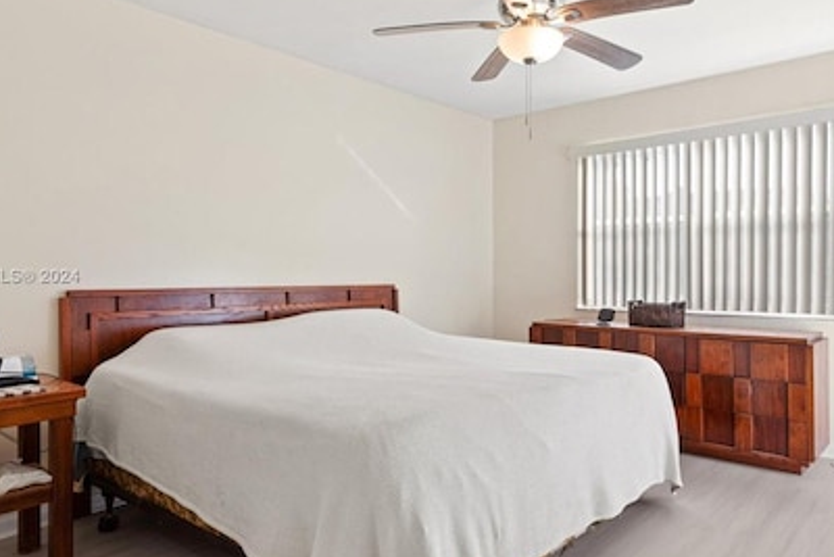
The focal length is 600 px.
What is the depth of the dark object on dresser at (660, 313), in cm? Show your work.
Endpoints: (627, 314), (685, 316)
Real span: about 40.5 cm
Apparent span = sqrt((685 - 627)^2 + (316 - 314)^2) = 58 px
Distance = focal length * real span / apparent span = 600 * 40.5 / 58 = 419.0 cm
